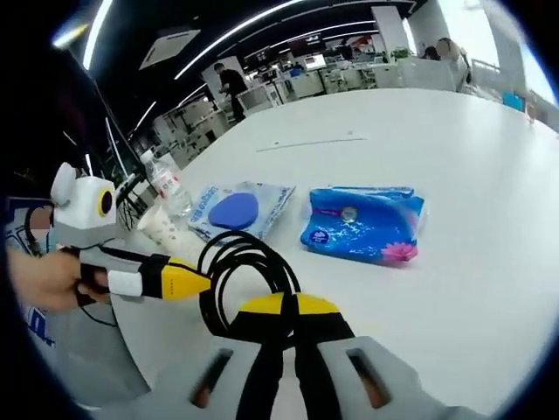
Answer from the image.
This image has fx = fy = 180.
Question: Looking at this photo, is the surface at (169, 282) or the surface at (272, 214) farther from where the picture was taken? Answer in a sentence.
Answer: Comparing the surface at (169, 282) with the surface at (272, 214), the object at greater depth is the surface at (272, 214).

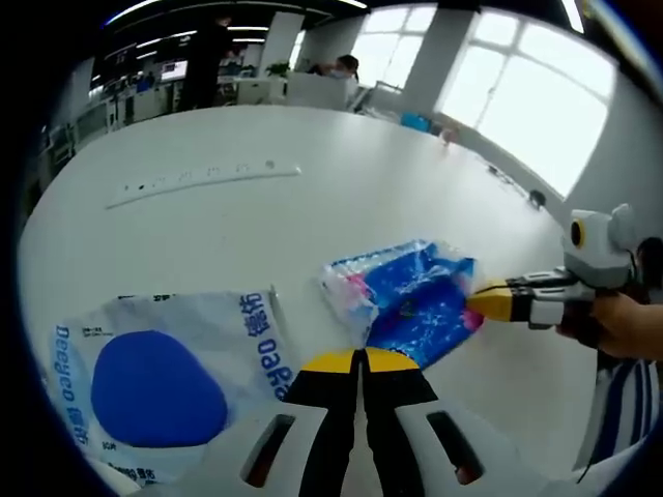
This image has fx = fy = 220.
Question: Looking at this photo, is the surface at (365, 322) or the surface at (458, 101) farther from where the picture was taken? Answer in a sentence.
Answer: Comparing the surface at (365, 322) with the surface at (458, 101), the object at greater depth is the surface at (458, 101).

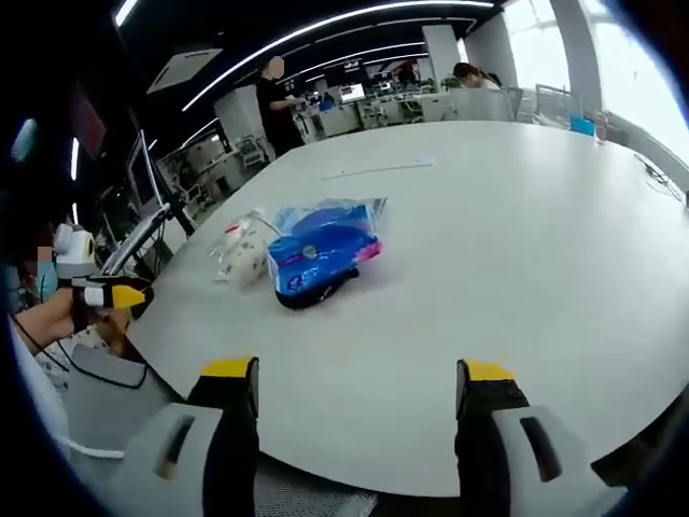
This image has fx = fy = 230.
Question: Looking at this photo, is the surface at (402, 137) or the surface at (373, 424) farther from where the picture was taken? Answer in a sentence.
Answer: Comparing the surface at (402, 137) with the surface at (373, 424), the object at greater depth is the surface at (402, 137).

